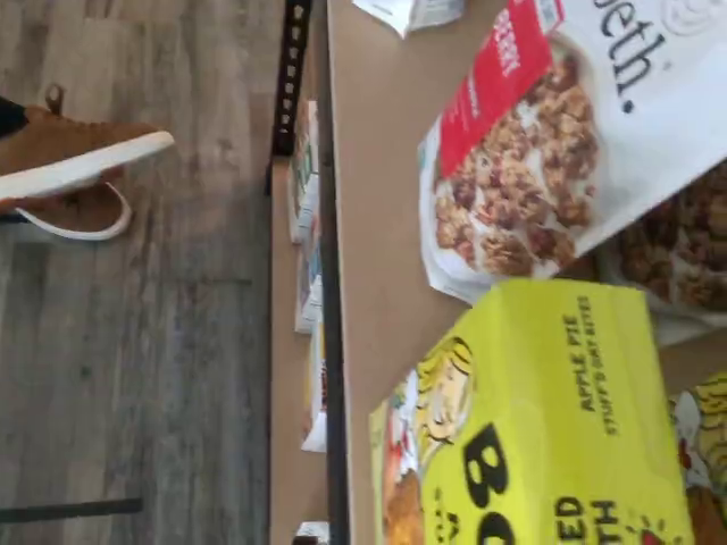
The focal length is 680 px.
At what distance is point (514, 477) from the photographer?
0.179 m

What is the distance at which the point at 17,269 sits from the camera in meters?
1.093

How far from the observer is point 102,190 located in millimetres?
1132

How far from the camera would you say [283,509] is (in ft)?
3.061

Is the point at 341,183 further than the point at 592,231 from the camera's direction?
Yes

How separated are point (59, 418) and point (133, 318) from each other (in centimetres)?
18.2

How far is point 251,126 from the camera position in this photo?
4.289ft

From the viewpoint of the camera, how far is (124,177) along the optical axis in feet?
3.955

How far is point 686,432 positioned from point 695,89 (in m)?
0.141

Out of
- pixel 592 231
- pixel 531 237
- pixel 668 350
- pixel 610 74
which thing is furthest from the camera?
pixel 668 350

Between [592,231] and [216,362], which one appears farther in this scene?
[216,362]

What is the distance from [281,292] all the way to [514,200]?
80.4 cm

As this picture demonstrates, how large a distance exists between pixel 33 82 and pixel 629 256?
123.0cm

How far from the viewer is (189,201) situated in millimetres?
1207

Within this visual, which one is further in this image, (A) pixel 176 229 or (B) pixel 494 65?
(A) pixel 176 229

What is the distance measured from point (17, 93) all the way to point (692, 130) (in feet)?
4.260

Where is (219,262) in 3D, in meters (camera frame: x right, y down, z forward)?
(-0.261, -0.038, 1.163)

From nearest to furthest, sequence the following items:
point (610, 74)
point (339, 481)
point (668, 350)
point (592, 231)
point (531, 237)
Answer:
point (610, 74), point (592, 231), point (531, 237), point (339, 481), point (668, 350)

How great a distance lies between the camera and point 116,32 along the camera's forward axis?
1351mm

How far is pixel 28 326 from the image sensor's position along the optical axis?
105.5cm

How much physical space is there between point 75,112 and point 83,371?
50.0 cm

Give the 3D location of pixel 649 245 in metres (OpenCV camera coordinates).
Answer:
(0.141, -0.020, 0.351)

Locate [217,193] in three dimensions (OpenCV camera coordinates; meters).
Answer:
(-0.278, -0.163, 1.226)
